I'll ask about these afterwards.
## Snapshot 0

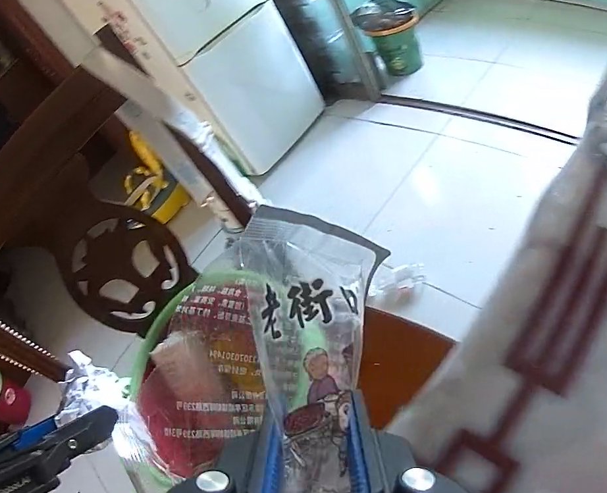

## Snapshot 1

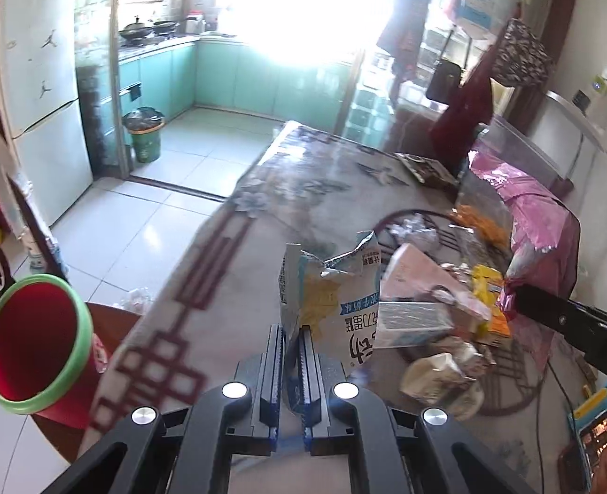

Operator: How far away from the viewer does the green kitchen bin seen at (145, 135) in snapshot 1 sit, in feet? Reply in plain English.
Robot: The depth at the green kitchen bin seen at (145, 135) in snapshot 1 is 5.3 ft.
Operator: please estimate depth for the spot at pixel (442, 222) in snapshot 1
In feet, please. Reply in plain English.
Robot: The spot at pixel (442, 222) in snapshot 1 sits 1.9 ft from the camera.
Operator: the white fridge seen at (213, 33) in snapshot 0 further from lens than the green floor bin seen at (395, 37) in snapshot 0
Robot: no
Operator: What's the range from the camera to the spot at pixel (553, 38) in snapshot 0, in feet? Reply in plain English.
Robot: The camera is separated from the spot at pixel (553, 38) in snapshot 0 by 5.1 ft.
